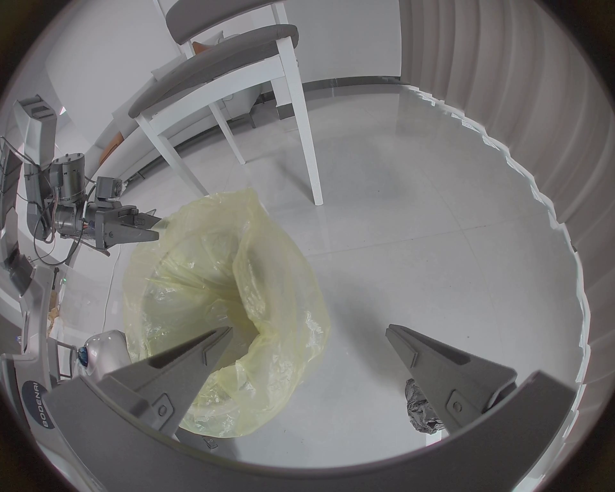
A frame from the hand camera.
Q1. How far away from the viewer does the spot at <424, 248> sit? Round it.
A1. 0.37 m.

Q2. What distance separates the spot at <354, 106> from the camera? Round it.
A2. 0.90 m.

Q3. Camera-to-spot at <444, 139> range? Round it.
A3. 0.59 m.

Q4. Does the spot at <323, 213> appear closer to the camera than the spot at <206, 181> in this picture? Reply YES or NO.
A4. YES.

